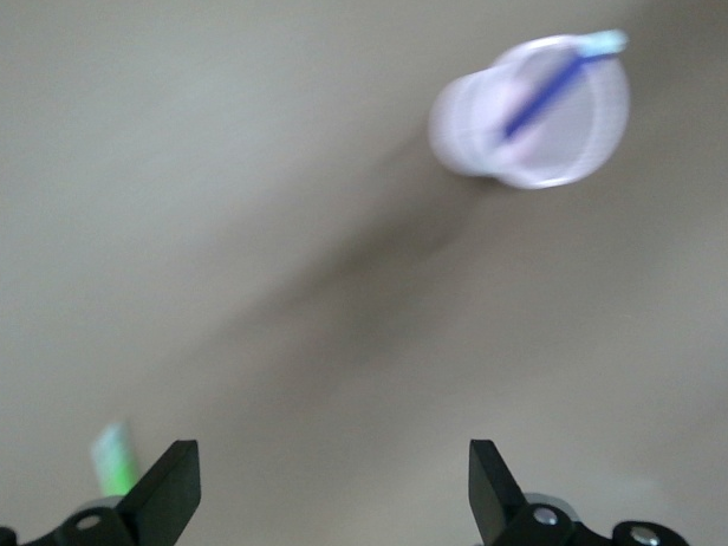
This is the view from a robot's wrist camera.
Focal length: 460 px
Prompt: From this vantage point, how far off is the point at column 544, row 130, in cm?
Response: 35

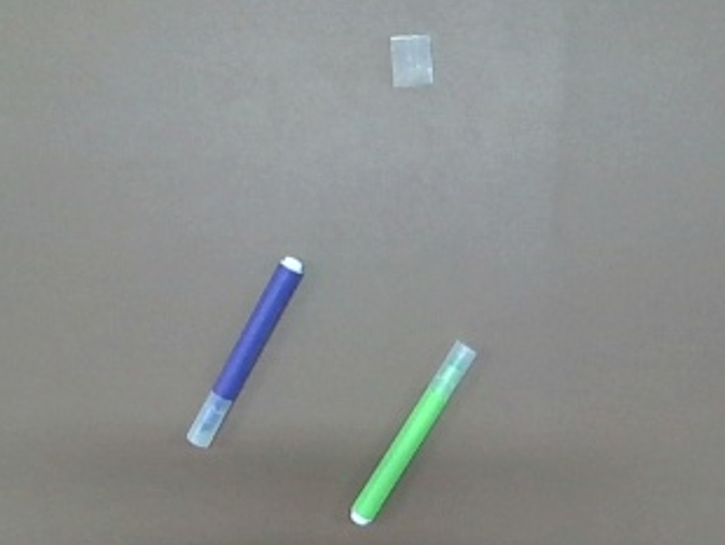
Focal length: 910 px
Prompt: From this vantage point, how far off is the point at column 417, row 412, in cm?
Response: 57

